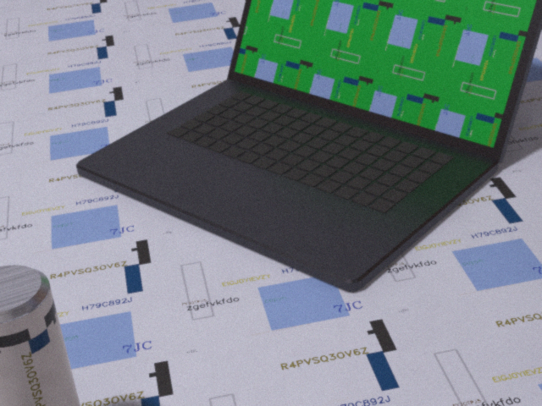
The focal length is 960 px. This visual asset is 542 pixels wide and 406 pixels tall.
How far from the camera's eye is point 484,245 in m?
0.776

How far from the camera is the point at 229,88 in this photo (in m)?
1.035

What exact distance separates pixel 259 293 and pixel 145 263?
0.108 meters

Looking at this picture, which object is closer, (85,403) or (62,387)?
(62,387)

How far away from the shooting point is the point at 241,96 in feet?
3.328

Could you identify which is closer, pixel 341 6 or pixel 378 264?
pixel 378 264

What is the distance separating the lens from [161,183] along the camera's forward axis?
0.875m

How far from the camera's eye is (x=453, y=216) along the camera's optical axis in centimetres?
81.5

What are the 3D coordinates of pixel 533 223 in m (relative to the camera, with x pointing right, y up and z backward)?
(0.219, -0.017, -0.797)

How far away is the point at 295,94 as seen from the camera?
3.283 feet

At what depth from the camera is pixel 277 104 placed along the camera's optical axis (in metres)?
0.992

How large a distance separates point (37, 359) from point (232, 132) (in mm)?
439

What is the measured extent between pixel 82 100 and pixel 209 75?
0.480 ft

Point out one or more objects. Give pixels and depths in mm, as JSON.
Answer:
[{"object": "laptop", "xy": [337, 128], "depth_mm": 936}]

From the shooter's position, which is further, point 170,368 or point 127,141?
point 127,141

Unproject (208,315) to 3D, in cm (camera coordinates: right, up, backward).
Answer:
(-4.7, -8.6, -72.7)

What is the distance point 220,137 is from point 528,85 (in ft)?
1.102

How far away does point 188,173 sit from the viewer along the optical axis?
88.6 centimetres
